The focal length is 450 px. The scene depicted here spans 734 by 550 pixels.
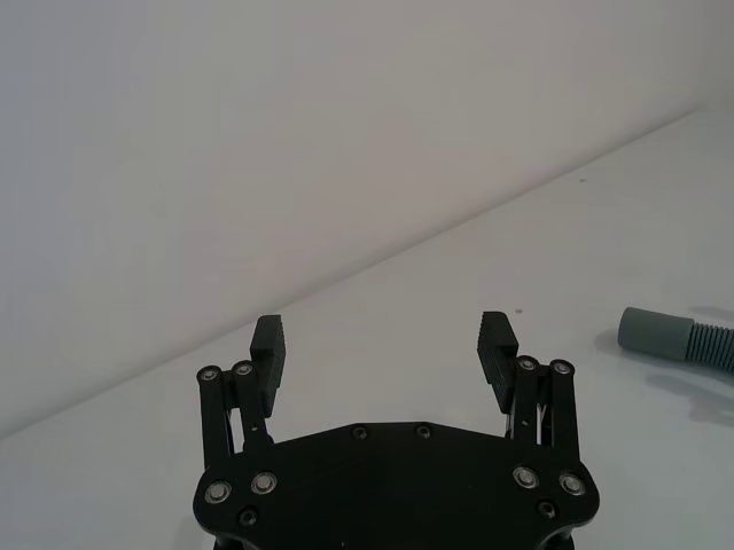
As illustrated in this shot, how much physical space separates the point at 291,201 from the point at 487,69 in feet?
0.77

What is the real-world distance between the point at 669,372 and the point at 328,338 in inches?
9.61

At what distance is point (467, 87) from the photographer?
44.5cm

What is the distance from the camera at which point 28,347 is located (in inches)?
14.57

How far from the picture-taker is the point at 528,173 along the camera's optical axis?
0.54 metres

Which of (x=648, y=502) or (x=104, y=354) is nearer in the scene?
(x=648, y=502)

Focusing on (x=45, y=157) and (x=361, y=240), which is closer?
(x=45, y=157)

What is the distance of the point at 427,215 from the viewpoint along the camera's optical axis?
0.49 meters

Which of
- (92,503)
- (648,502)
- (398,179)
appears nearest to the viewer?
(648,502)

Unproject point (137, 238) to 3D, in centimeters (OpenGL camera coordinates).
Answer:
(-19.0, 3.1, -37.2)

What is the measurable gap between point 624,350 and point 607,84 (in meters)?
0.40

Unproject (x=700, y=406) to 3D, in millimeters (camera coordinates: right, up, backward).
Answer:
(195, -76, -261)

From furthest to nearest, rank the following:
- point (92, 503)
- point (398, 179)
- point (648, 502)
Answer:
point (398, 179) > point (92, 503) > point (648, 502)

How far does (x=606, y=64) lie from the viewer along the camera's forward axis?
0.54 meters

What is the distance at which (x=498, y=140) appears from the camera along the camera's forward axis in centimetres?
49.3

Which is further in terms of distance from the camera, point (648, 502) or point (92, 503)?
point (92, 503)

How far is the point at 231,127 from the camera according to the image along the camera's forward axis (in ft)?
1.20

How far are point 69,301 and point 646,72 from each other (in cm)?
70.1

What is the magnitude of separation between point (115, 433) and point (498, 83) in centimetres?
48.2

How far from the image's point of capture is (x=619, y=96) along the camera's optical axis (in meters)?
0.57

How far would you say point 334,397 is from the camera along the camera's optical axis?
321 mm

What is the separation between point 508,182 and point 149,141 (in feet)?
1.25

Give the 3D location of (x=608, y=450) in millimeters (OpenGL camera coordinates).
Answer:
(133, -96, -246)
